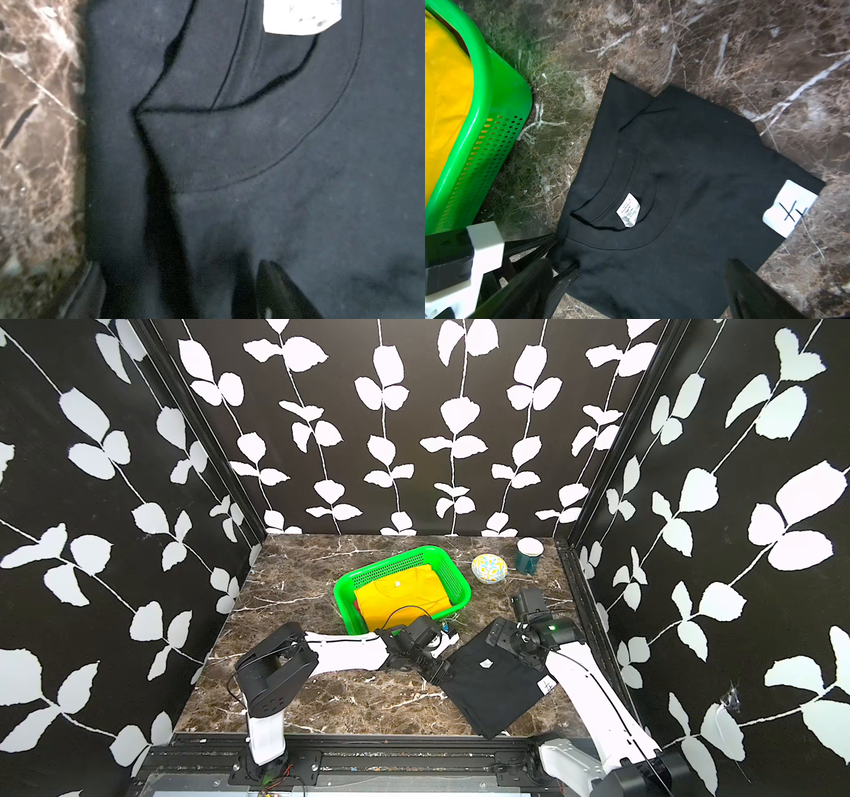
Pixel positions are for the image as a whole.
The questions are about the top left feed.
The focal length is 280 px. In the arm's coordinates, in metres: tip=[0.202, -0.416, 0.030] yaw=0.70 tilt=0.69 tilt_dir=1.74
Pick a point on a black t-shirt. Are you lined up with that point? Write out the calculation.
Black t-shirt: pixel (302, 144)
Spot straight below the gripper: (179, 274)
Offset right in the picture ≈ 0.050 m
Offset up in the picture ≈ 0.042 m
Picture right, in the arm's axes = (cos(yaw), sin(yaw)) = (cos(0.70), sin(0.70)) = (0.765, 0.644)
Picture up, in the arm's axes = (-sin(yaw), cos(yaw)) = (-0.644, 0.765)
Move = offset right · picture right + offset up · picture up = 0.050 · (0.765, 0.644) + 0.042 · (-0.644, 0.765) = (0.011, 0.064) m
New position = tip + move = (0.202, -0.416) + (0.011, 0.064) = (0.213, -0.352) m
Length of the move = √(0.011² + 0.064²) = 0.065 m
Lined up (within 0.02 m)? 0.065 ≥ 0.02, so no
